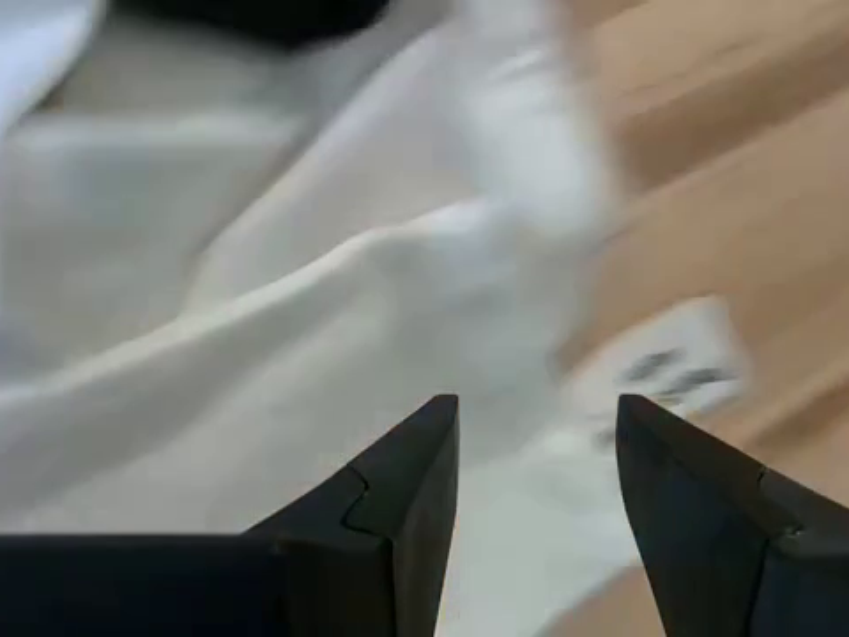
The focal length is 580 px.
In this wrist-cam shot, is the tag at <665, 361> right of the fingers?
yes

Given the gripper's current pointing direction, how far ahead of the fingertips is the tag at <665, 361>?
approximately 54 mm

